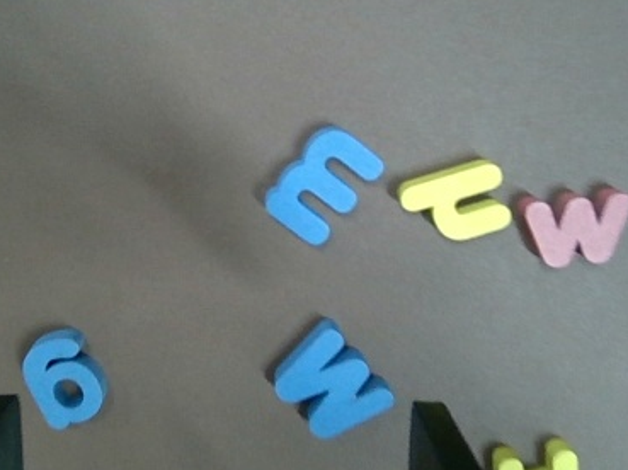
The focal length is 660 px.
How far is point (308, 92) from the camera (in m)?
0.214
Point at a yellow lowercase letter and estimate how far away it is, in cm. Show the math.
Position in the image: (460, 198)
Opposite edges: (445, 169), (466, 241)
Size in pixels = sqrt((466 - 445)**2 + (241 - 169)**2) = 75 px
Physical size ~ 2.6 cm
Depth = focal length * physical size / size in pixels = 660 * 2.6 / 75 = 22.9 cm
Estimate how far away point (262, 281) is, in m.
0.229
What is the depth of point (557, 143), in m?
0.220
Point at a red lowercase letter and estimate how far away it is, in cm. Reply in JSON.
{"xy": [576, 225], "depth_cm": 21.9}
